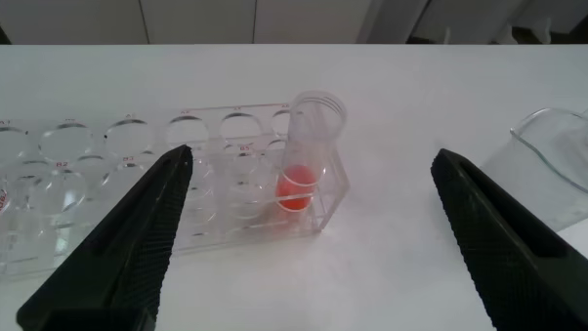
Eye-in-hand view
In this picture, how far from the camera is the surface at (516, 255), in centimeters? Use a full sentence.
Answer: The range from the camera to the surface at (516, 255) is 7.9 cm.
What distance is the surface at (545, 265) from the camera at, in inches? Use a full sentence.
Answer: In this image, the depth of the surface at (545, 265) is roughly 2.9 in.
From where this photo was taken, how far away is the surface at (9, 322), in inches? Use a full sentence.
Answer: Looking through the camera, the surface at (9, 322) is about 7.5 in away.
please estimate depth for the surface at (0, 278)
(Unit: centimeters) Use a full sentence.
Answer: From where the picture was taken, the surface at (0, 278) is about 20.2 cm away.
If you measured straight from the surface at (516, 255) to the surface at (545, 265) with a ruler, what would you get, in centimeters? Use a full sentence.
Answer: The estimated distance from the surface at (545, 265) to the surface at (516, 255) is 0.6 cm.
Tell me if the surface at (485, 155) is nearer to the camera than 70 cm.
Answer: yes
